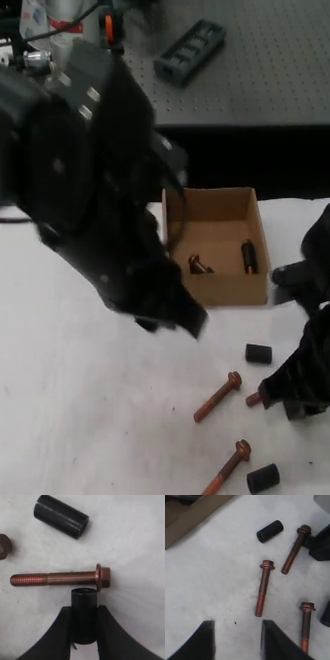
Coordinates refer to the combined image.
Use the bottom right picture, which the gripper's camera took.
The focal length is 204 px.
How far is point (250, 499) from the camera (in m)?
0.321
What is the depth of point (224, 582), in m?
0.285
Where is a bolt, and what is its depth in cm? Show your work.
Position in the image: (263, 588)
Edge pixels: (255, 609), (269, 560)
Size in the image = √((269 − 255)² + (609 − 560)²) = 51 px
True size ≈ 7.1 cm
Distance from the camera = focal length × true size / size in the image = 204 × 7.1 / 51 = 28.4 cm
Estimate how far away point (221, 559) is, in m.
0.292
